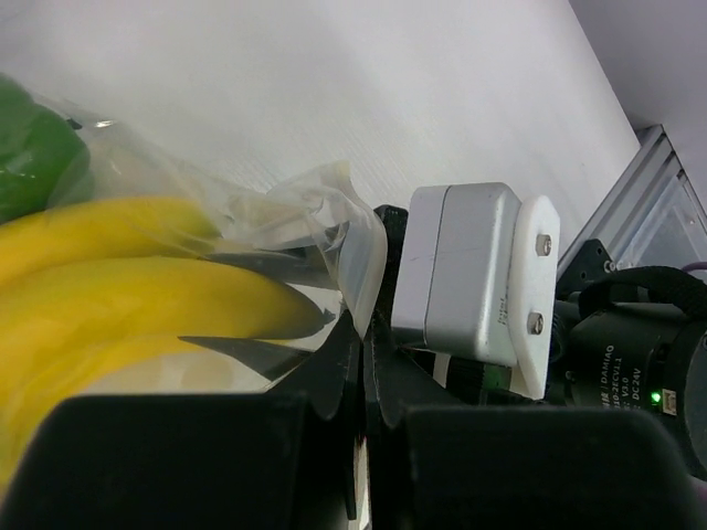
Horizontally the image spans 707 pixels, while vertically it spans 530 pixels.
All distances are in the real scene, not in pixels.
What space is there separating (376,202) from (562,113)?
0.857 feet

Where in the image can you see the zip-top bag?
[320, 228]

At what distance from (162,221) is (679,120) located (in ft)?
1.98

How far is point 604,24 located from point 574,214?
0.762 ft

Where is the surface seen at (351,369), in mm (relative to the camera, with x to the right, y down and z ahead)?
(-2, 22, 93)

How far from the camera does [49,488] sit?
3.0 centimetres

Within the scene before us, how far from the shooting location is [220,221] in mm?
278

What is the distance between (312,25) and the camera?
0.33 m

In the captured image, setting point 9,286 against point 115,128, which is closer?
point 9,286

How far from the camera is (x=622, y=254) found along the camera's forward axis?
50.3 cm

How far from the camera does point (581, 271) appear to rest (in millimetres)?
458

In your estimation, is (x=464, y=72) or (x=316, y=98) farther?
(x=464, y=72)

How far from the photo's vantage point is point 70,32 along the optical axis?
252mm

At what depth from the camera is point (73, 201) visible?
0.25 metres

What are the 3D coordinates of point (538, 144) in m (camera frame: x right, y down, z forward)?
(0.185, -0.125, 0.442)

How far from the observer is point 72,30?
0.830 ft

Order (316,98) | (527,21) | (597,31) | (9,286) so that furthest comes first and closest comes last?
(597,31)
(527,21)
(316,98)
(9,286)
